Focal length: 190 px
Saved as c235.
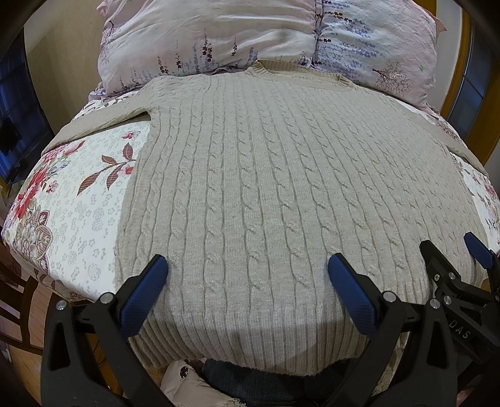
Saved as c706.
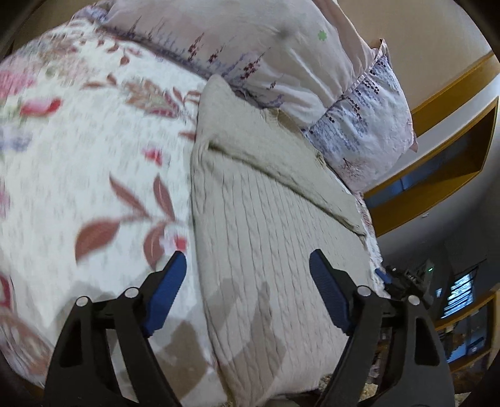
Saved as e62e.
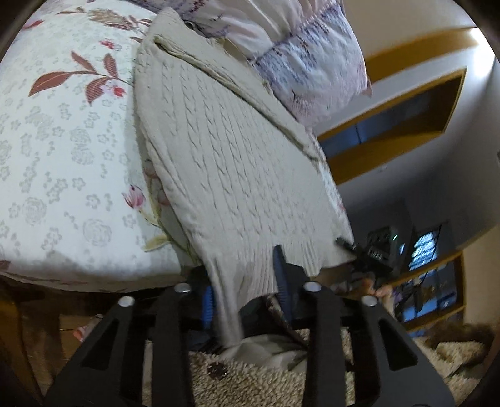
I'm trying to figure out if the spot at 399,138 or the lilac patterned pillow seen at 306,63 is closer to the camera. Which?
The lilac patterned pillow seen at 306,63.

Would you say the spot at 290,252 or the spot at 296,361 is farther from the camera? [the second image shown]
The spot at 290,252.

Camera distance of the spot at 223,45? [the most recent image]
301mm.

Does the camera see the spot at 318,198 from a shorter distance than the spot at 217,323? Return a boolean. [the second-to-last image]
False

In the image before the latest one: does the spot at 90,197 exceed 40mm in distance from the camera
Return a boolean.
True

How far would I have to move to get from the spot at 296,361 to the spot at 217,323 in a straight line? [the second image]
95mm.

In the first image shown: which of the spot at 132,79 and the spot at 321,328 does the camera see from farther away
The spot at 132,79.

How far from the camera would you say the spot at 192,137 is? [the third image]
139mm.

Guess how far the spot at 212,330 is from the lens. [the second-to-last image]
107mm.

